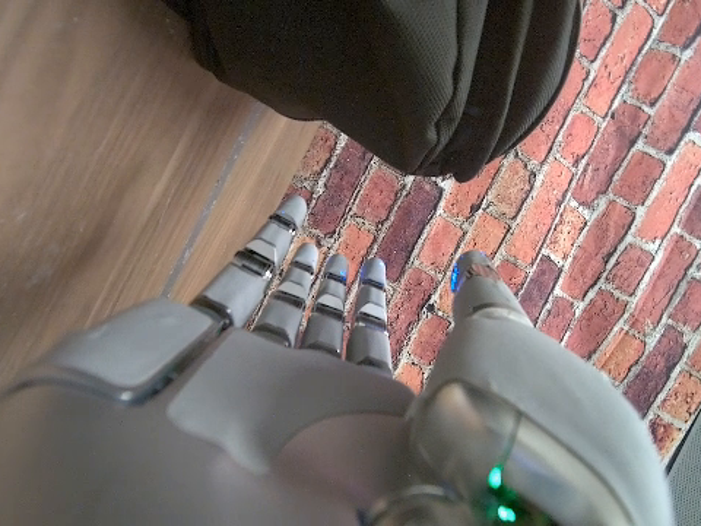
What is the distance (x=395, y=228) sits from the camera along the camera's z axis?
0.59 meters

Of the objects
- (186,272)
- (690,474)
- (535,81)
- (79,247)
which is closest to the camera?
(535,81)

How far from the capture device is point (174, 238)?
0.28 metres

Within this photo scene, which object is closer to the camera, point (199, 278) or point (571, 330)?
point (199, 278)

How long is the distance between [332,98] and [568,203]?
2.010 feet

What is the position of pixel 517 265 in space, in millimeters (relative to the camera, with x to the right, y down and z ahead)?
(311, 4, 602)

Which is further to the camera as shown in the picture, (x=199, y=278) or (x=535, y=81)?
(x=199, y=278)

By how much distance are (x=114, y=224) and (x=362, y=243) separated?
0.43m

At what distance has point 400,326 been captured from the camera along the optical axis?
2.001ft

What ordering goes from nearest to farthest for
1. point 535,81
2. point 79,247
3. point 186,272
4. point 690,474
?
point 535,81
point 79,247
point 186,272
point 690,474

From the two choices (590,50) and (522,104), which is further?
(590,50)

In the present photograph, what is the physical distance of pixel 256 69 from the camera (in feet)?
0.52

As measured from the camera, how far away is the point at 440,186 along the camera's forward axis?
0.59m

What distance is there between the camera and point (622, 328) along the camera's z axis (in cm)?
61.5

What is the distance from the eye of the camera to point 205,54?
0.629 ft

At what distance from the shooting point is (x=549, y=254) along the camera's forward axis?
1.985 feet

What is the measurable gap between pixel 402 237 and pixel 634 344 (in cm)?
48.7

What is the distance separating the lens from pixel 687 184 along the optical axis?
0.60 metres

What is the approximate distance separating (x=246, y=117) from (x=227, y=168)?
4.7 cm

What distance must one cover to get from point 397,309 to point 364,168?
24.5 cm

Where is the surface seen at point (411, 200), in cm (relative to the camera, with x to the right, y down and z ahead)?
(11.0, -10.3, 59.2)

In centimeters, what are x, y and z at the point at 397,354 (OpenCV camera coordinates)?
(9.1, 16.2, 61.5)

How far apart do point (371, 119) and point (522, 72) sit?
0.244 ft
